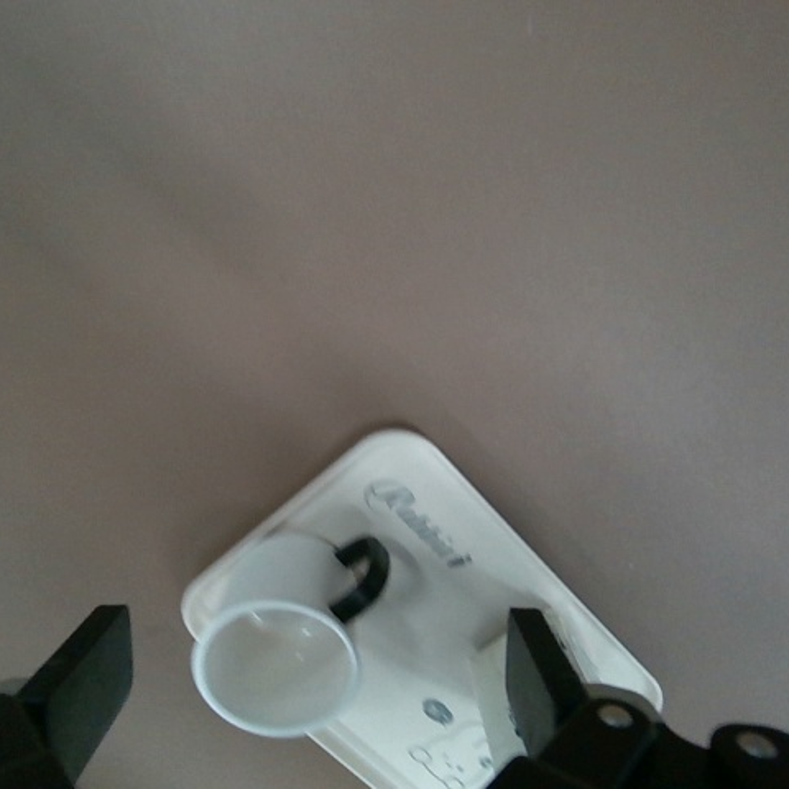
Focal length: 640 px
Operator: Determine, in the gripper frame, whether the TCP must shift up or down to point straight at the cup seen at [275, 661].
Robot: You'd move down.
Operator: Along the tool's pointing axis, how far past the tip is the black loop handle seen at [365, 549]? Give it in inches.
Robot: The black loop handle seen at [365, 549]: 9.6 inches.
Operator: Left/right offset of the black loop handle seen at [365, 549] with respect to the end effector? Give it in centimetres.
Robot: It comes to 1.4 centimetres right.
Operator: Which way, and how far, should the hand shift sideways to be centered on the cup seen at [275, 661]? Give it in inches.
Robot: I'd say 1.8 inches left.
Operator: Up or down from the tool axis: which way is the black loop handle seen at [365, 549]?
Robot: Shift down.
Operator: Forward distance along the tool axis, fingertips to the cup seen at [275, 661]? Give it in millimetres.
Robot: Looks like 248 millimetres.
